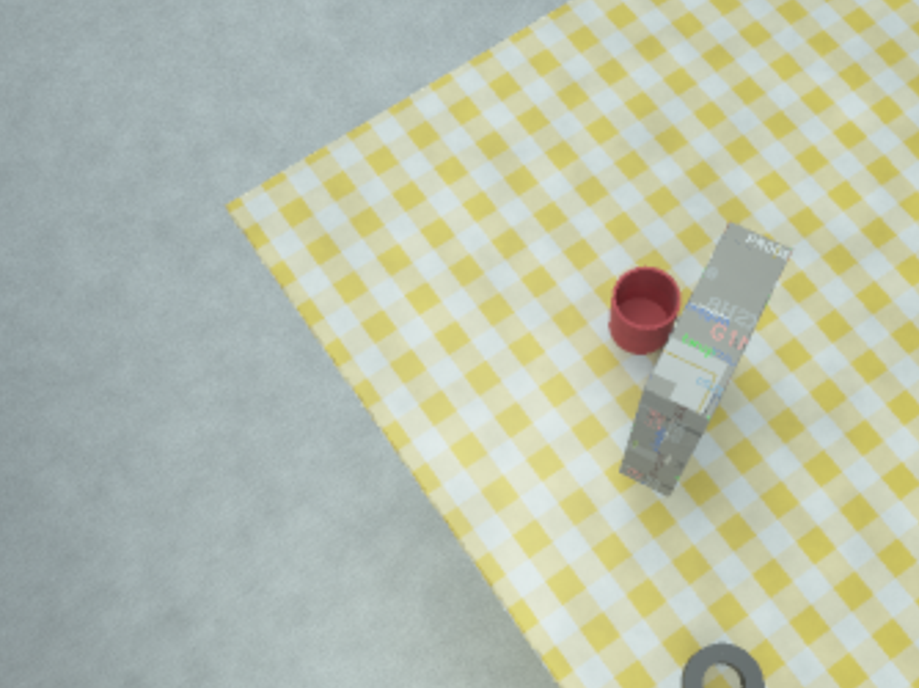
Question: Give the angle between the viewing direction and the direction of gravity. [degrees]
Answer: 23

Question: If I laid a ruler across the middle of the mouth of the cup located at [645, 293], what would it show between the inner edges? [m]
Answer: 0.05

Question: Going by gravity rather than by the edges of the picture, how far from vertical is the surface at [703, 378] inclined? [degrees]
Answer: 90

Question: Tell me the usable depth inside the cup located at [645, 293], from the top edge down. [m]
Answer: 0.05

